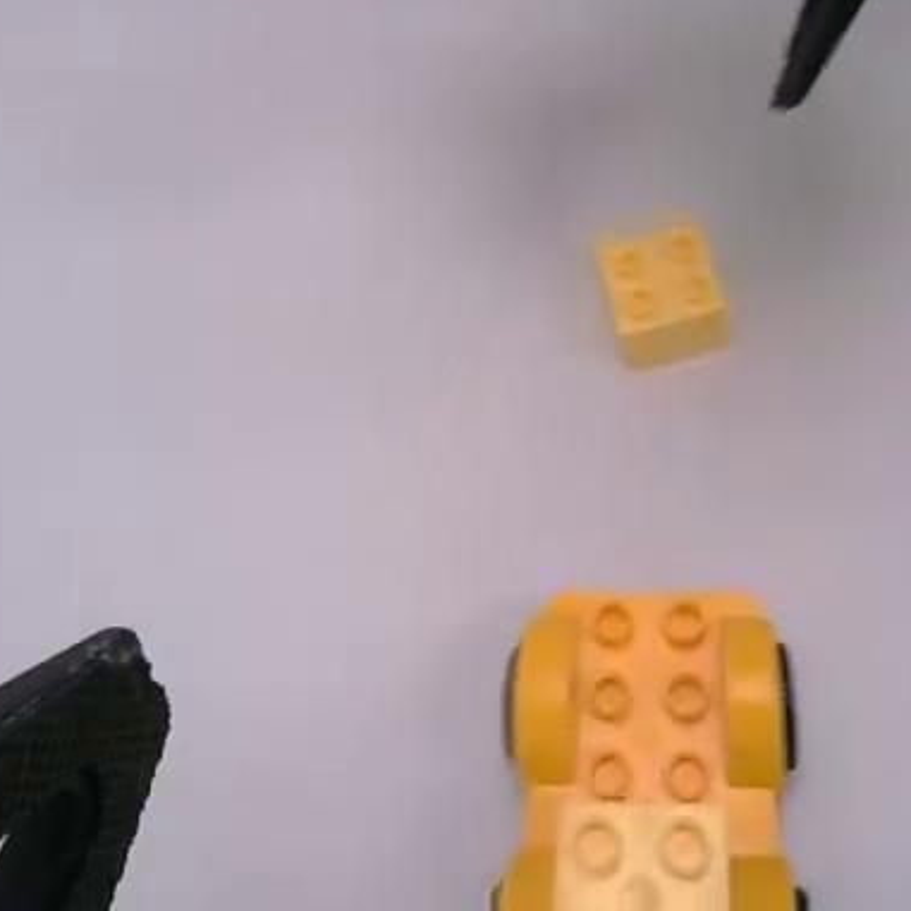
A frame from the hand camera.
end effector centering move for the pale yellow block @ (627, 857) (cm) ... 1 right, then 8 down
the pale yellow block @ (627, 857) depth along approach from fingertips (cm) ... 4
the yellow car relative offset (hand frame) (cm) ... 1 right, then 8 down, then 7 forward
